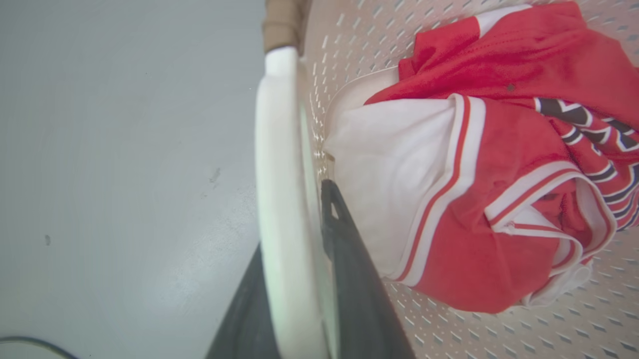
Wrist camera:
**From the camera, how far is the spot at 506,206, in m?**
0.150 m

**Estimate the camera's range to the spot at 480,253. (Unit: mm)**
150 mm

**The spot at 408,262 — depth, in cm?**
14.5 cm

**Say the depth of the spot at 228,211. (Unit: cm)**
28.9 cm

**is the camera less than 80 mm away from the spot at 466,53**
No

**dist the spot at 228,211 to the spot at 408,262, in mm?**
215 mm

